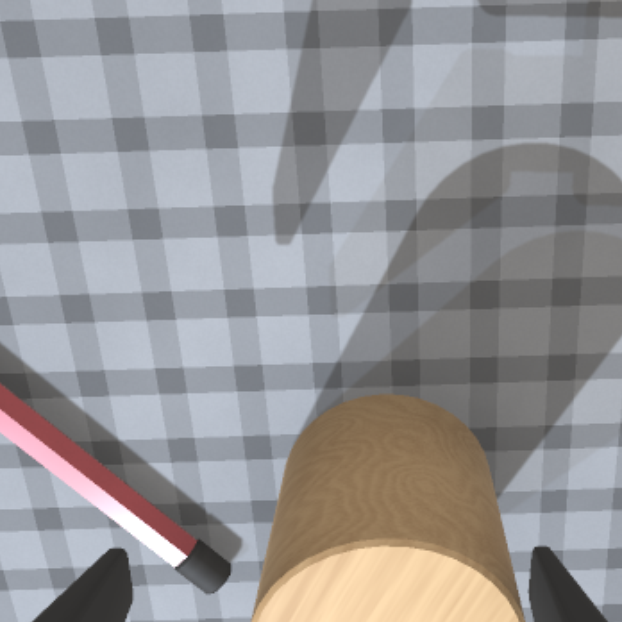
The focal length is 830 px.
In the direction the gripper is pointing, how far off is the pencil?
5 cm

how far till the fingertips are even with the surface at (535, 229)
6 cm

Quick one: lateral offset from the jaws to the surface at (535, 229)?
Right: 5 cm

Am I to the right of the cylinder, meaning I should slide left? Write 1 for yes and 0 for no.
0

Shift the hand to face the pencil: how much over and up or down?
Left: 8 cm, up: 1 cm

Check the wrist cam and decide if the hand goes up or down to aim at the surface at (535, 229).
Up

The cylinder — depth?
16 cm

